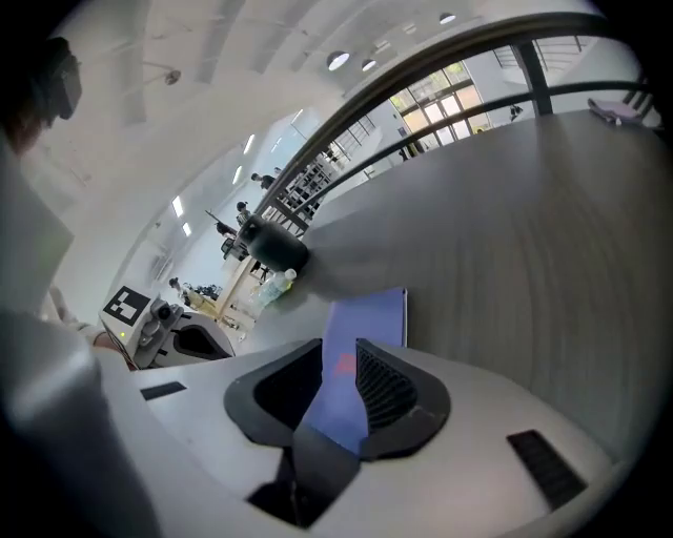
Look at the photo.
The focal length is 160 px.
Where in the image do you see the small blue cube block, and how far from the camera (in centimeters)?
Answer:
No small blue cube block in this image
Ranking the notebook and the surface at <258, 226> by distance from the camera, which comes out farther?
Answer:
The surface at <258, 226>
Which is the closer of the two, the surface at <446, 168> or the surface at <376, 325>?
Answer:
The surface at <376, 325>
